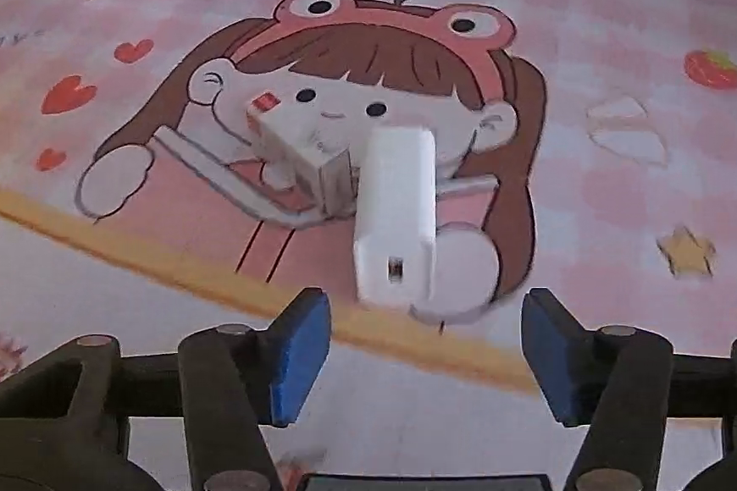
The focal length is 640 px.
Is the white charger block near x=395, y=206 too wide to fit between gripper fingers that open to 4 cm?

No.

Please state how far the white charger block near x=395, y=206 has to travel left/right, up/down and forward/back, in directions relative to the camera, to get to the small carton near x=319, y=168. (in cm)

left 3.0, up 1.1, forward 3.3

